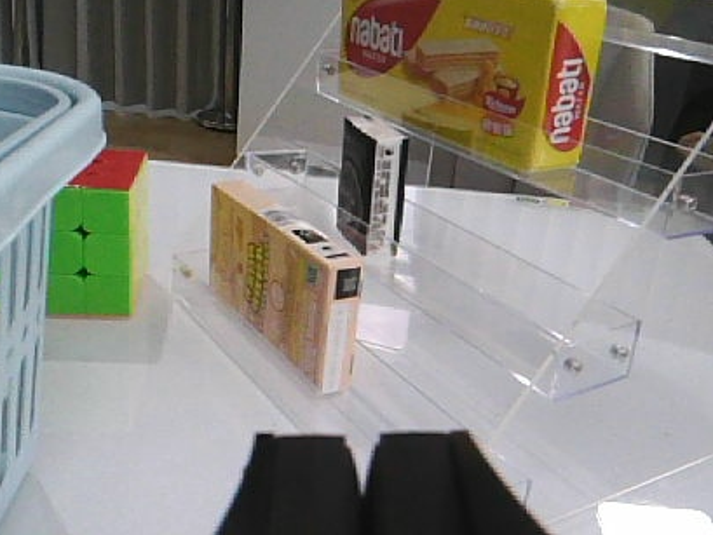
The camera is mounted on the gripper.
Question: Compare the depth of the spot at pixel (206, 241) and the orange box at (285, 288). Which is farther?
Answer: The spot at pixel (206, 241), by depth.

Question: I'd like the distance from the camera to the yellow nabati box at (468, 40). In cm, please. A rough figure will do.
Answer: Somewhere near 49 cm.

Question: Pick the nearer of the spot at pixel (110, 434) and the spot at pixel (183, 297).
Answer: That's the spot at pixel (110, 434).

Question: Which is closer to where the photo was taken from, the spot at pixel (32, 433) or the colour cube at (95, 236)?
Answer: Going with the spot at pixel (32, 433).

